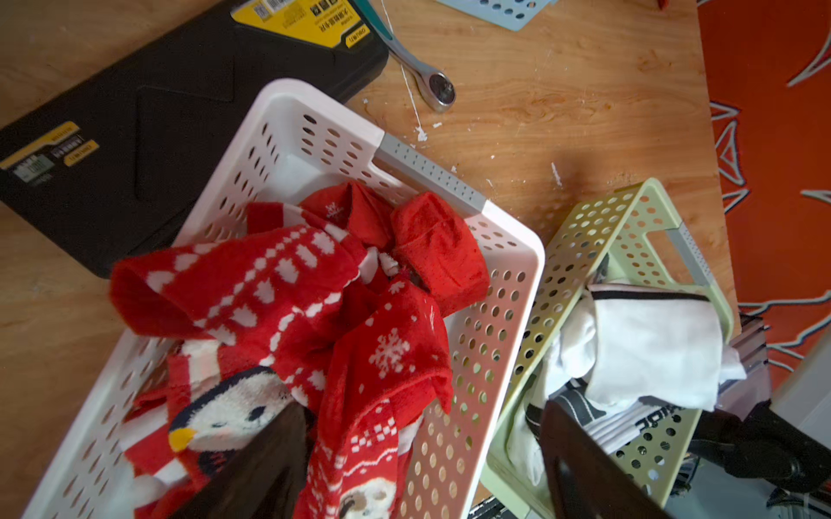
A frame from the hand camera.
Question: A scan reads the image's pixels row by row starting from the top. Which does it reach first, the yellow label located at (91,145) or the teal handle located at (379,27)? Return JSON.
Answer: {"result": "the teal handle"}

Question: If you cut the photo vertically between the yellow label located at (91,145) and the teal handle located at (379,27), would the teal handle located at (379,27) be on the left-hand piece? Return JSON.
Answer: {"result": "no"}

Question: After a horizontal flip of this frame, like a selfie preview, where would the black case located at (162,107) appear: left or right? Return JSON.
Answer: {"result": "right"}

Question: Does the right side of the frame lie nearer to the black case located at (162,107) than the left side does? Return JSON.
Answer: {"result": "no"}

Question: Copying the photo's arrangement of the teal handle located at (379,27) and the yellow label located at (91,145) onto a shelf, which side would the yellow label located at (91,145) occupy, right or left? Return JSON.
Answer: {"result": "left"}

